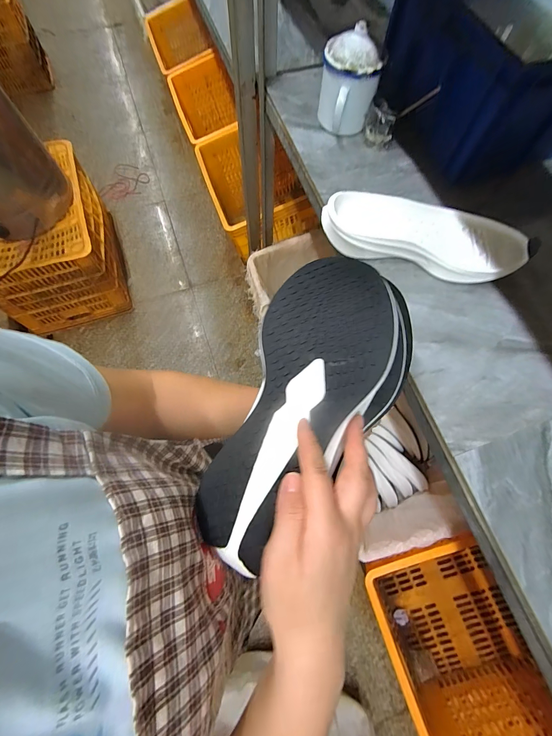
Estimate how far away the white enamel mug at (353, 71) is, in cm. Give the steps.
Endpoints: (360, 20), (348, 136)
Real span ≈ 20.4 cm
Span in pixels = sqrt((360 - 348)^2 + (136 - 20)^2) = 117 px
Focal length ≈ 310 px
Depth = focal length * real span / span in pixels = 310 * 20.4 / 117 = 54.1 cm
